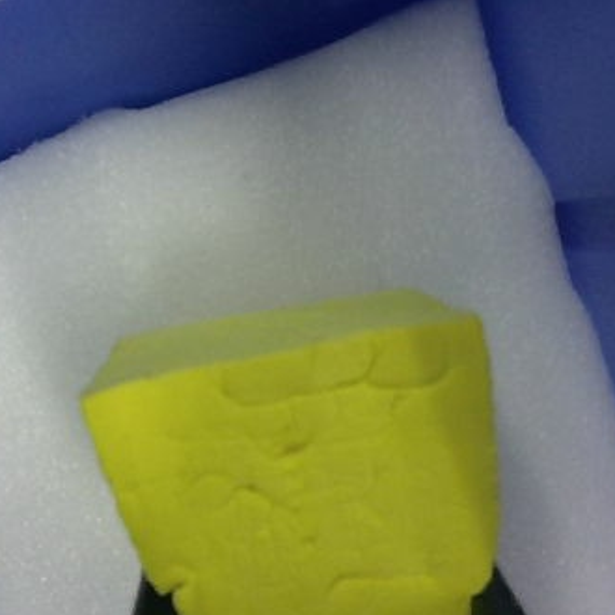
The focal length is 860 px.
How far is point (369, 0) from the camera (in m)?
0.184
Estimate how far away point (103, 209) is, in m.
0.191
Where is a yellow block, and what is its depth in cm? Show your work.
Location: (300, 457)
Edges: (139, 550), (494, 474)
Size in pixels = √((494 - 139)² + (550 - 474)²) = 363 px
Physical size ≈ 5.7 cm
Depth = focal length · physical size / size in pixels = 860 · 5.7 / 363 = 13.5 cm
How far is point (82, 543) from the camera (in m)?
0.197
